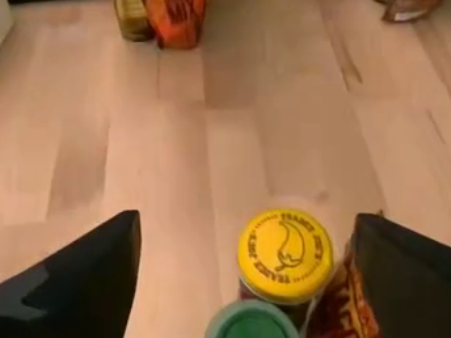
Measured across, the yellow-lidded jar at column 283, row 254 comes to 0.047 m.
